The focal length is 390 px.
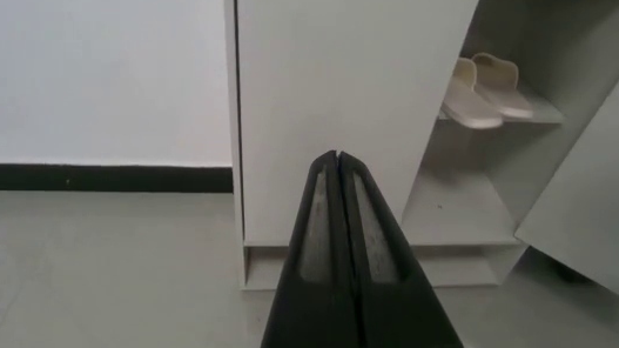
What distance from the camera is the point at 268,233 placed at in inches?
19.57

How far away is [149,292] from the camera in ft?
1.947

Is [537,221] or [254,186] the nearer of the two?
[254,186]

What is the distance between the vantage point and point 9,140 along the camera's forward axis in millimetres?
656

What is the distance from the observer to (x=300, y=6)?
318 millimetres

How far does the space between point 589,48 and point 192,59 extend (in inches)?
21.10

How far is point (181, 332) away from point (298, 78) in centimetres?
41.0

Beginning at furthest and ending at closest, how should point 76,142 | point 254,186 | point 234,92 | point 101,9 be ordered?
point 76,142 > point 101,9 > point 254,186 > point 234,92

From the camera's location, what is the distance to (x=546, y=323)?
62.0 cm

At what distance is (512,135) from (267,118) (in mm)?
438

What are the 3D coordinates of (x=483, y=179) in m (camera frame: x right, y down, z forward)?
(0.307, 0.009, 0.684)

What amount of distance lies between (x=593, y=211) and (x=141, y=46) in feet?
2.175

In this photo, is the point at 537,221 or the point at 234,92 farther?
the point at 537,221

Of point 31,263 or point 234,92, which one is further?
point 31,263

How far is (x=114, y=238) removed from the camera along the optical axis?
2.162 ft

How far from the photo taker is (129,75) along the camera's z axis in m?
0.601

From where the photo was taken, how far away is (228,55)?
33.3 cm

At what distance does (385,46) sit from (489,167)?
0.431 meters

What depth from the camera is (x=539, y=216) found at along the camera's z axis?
0.543 meters

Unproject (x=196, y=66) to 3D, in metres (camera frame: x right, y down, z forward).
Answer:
(-0.176, -0.167, 0.600)

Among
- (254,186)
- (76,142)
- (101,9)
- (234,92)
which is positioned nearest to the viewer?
(234,92)

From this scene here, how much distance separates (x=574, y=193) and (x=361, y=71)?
0.346 metres

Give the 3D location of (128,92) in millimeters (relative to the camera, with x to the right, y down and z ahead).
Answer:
(-291, -131, 618)
